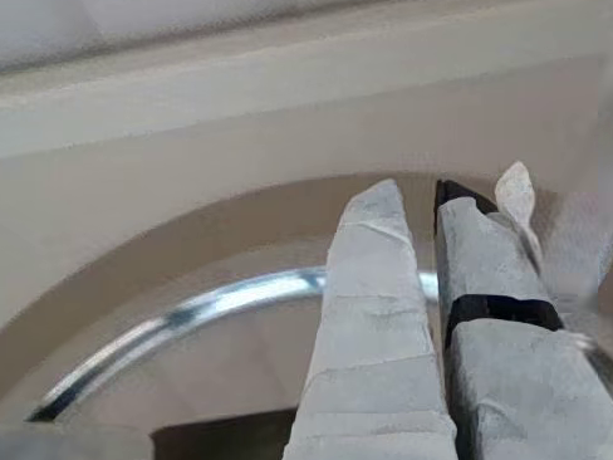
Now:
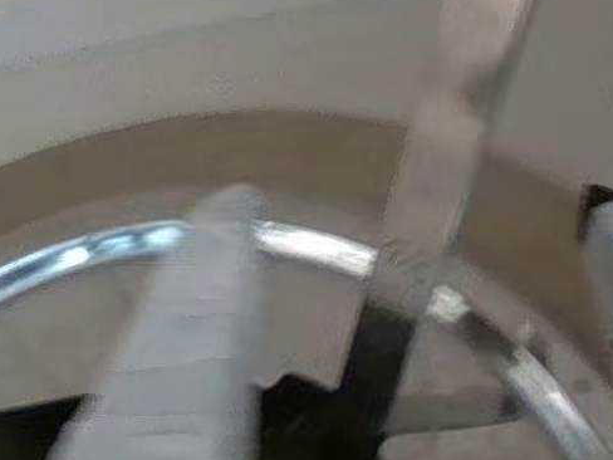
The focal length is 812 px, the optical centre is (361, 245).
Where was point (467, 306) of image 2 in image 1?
[593, 345]
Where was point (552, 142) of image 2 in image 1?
out of view
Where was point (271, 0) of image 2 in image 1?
[416, 77]
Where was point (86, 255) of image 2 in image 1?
[261, 293]
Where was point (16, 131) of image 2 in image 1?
[195, 185]
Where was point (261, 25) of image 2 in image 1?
[407, 99]
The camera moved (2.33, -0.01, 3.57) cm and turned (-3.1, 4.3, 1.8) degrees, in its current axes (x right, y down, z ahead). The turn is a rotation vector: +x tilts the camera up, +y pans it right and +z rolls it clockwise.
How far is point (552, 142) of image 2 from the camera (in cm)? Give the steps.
Match in image 1: out of view, so can't triangulate
Depth by eye ≈ 21.3 cm
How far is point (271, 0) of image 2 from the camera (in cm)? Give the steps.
Match in image 1: (416, 77)
Lens distortion: small
Without the rotation = (416, 77) rotated by (3.1, -4.3, -1.8) degrees = (349, 30)
Disparity in x = 349 − 271 = 78 px
Pixels from centre = 349 − 361 = -12 px
Depth = (focal length × move right − pixels from centre × move ahead) / disparity = (812 × 2.33 − (-12) × 3.57) / 78 = (1891.96 − (-42.84)) / 78 = 1934.8 / 78 = 24.8 cm
